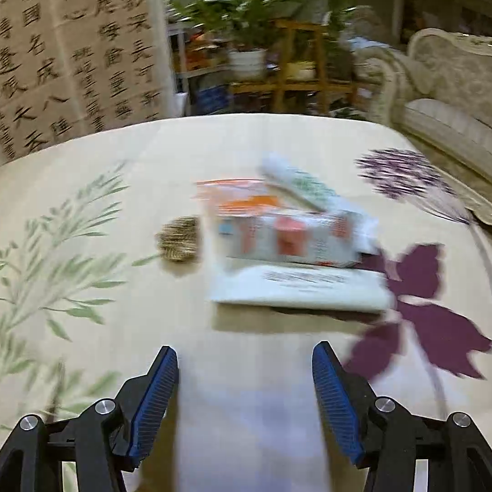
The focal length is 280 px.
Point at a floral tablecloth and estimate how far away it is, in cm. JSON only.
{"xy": [249, 430], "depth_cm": 10.3}
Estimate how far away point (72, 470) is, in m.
0.09
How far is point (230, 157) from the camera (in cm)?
23.4
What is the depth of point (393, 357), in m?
0.12
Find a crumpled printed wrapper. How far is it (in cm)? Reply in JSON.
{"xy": [285, 238], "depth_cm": 14.3}
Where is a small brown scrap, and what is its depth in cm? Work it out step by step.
Pixel: (177, 244)
Opposite edges: (176, 218), (179, 263)
Apparent span = sqrt((179 - 176)^2 + (263 - 218)^2) = 45 px
True span: about 2.7 cm
Depth = focal length * true span / apparent span = 280 * 2.7 / 45 = 16.8 cm
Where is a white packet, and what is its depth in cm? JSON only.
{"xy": [299, 287], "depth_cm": 13.3}
